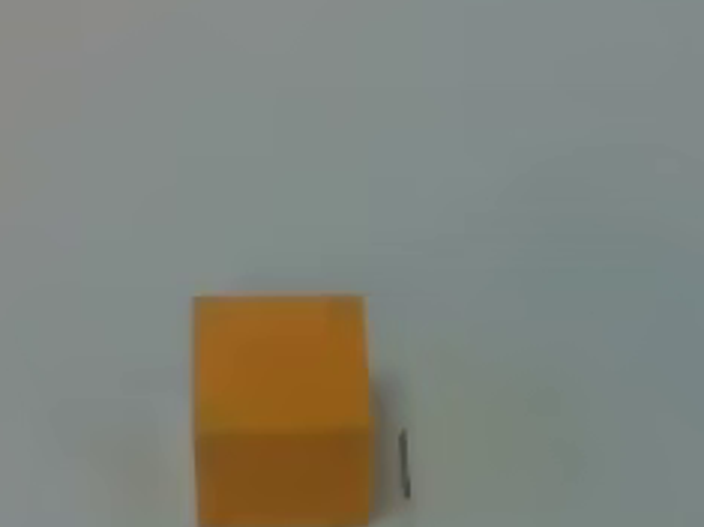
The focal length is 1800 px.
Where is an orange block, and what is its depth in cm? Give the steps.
Position in the image: (280, 372)
Opposite edges: (196, 414), (369, 414)
Size in the image = 369 - 196 = 173 px
Real size: about 3.8 cm
Depth = focal length * real size / size in the image = 1800 * 3.8 / 173 = 39.5 cm
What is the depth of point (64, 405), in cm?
43.8
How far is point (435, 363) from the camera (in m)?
0.458
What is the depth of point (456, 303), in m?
0.471
